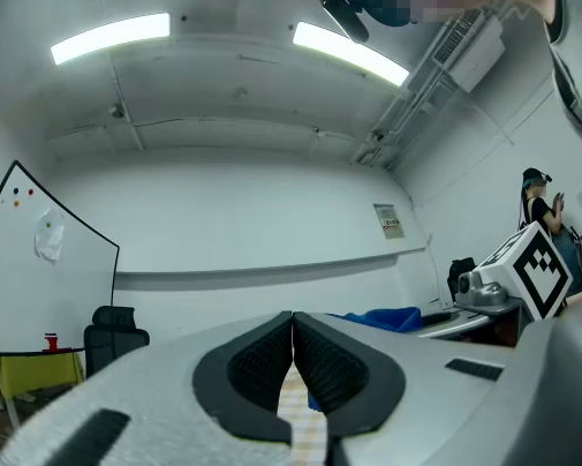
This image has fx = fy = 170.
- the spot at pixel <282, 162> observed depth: 2.16 meters
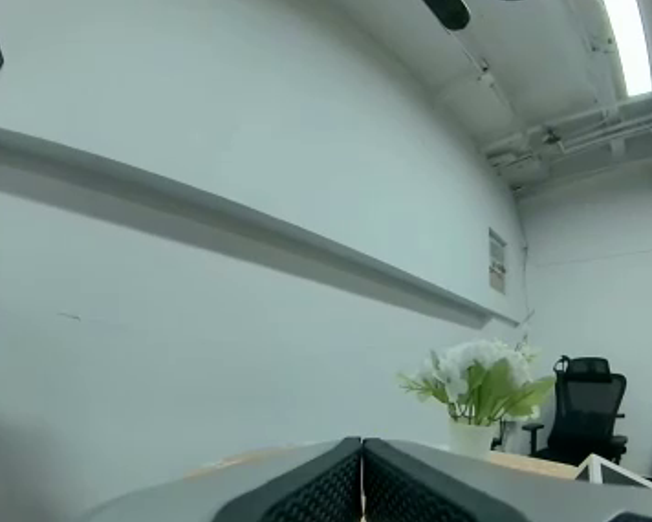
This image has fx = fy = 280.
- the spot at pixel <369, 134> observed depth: 1.44 meters
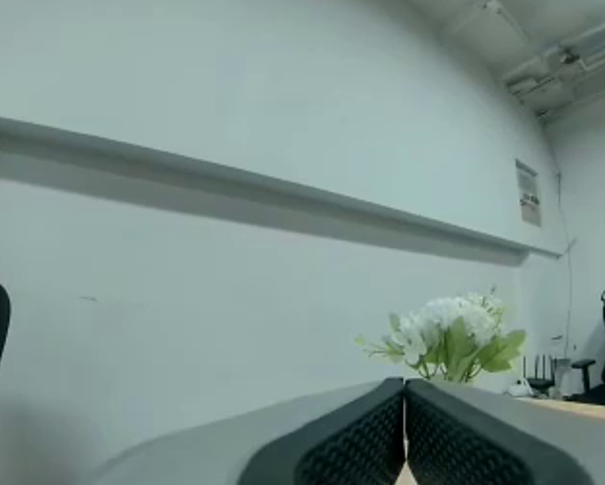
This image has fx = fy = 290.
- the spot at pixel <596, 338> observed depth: 1.51 meters
